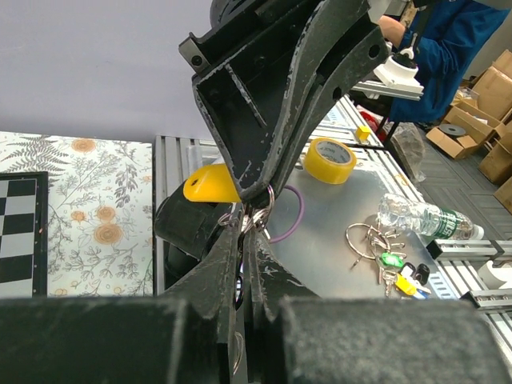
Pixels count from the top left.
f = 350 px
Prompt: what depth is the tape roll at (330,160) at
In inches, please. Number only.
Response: 28.9

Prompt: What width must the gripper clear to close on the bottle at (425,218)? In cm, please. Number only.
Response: 6.1

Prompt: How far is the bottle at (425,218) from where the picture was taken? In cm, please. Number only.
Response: 66.8

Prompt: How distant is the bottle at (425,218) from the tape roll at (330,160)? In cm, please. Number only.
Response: 22.0

